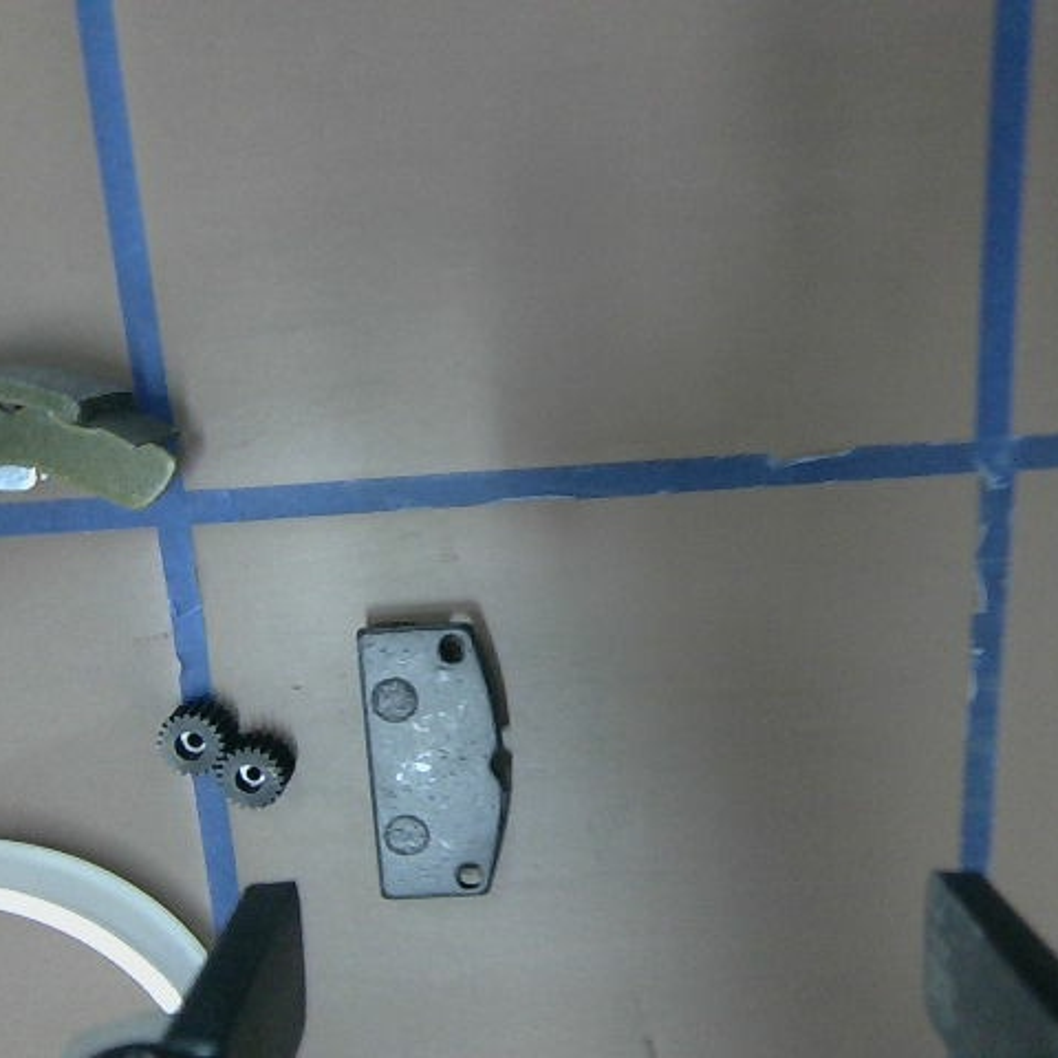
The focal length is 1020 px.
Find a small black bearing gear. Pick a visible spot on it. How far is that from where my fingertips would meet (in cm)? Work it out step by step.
Where the fingertips would meet: pixel (605, 899), depth ≈ 16.0 cm
Small black bearing gear: pixel (252, 772), depth ≈ 31.8 cm
Ahead = object depth - fingertip depth = 31.8 - 16.0 = 15.8 cm
Right of the fingertips ≈ -9.7 cm
Down from the fingertips ≈ 1.7 cm
Distance = √(ahead² + right² + down²) = √(15.8² + (-9.7)² + 1.7²) = 18.6 cm
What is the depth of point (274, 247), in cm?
28.5
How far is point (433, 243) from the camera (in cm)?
28.3
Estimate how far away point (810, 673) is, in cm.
30.8
